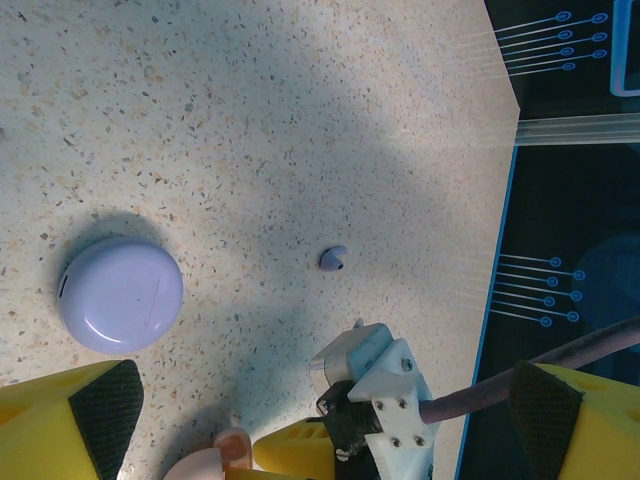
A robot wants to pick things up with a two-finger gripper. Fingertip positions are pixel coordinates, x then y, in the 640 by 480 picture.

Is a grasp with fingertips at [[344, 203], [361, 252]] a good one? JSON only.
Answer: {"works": false, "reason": "misses"}

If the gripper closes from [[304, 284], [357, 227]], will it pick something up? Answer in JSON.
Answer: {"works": true}

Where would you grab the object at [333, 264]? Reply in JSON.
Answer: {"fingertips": [[319, 230], [338, 285]]}

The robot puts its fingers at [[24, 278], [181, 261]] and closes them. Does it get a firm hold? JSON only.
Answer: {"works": true}

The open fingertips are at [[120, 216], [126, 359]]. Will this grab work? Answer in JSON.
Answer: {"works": true}

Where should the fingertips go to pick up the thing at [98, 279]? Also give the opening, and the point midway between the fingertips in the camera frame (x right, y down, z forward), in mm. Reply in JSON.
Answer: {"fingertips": [[70, 372], [154, 219]], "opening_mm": 71, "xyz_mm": [-88, 22, 166]}

